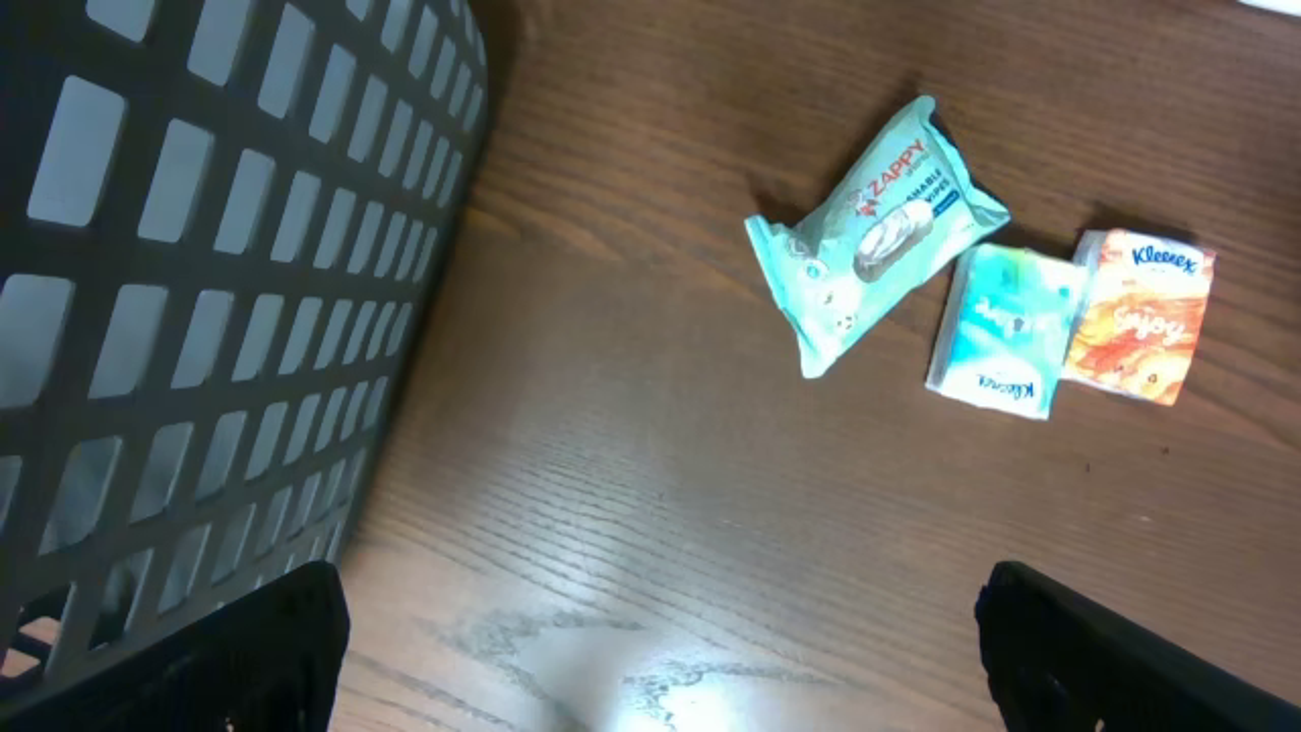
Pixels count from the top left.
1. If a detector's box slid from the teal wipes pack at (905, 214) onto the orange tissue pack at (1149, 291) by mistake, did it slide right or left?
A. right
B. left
A. right
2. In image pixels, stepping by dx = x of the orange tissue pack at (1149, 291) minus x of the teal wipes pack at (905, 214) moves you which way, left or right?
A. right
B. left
A. right
